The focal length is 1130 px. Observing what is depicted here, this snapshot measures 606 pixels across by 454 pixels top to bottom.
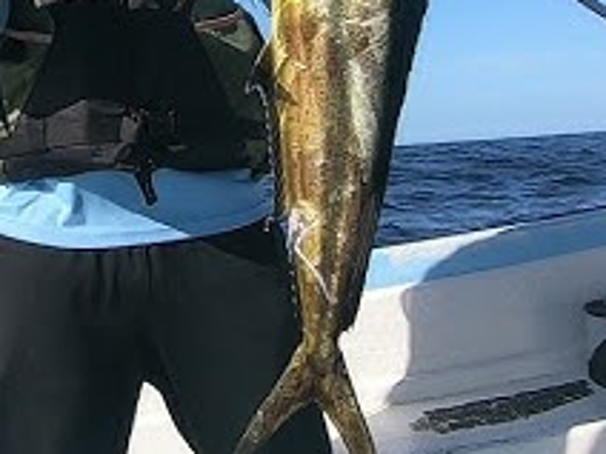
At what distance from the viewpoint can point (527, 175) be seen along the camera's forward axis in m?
28.3

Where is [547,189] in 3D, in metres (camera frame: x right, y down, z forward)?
(4.60, -0.79, 23.41)

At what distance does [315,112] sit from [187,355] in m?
0.78

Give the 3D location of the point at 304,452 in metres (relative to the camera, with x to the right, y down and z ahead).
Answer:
(-0.01, 0.50, 2.66)

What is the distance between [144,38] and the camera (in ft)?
8.33

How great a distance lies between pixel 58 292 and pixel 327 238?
690mm

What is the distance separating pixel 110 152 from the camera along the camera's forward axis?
8.05 feet

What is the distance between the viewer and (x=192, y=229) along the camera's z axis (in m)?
2.55

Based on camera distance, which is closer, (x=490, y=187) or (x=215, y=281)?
(x=215, y=281)

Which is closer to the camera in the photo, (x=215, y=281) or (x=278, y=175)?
(x=278, y=175)

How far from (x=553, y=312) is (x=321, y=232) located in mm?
2888

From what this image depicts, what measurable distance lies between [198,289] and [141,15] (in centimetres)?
63

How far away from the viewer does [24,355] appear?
2.52m

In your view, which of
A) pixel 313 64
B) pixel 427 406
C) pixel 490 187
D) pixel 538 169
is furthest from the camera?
pixel 538 169

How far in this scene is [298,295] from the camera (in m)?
2.22

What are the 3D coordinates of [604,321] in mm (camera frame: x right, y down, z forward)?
(1120, 343, 4743)

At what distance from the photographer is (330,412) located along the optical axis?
2287 mm

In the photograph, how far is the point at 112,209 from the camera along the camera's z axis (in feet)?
8.25

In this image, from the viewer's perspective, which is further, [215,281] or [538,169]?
[538,169]

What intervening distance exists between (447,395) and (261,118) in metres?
2.24

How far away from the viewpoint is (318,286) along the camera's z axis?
85.5 inches

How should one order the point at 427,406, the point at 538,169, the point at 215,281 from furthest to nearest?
the point at 538,169
the point at 427,406
the point at 215,281

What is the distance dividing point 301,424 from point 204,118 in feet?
2.36
